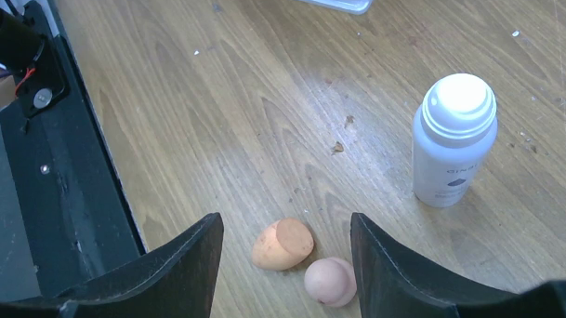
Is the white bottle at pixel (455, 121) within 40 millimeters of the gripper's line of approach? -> nope
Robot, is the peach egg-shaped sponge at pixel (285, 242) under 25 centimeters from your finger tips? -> yep
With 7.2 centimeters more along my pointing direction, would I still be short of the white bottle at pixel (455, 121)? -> nope
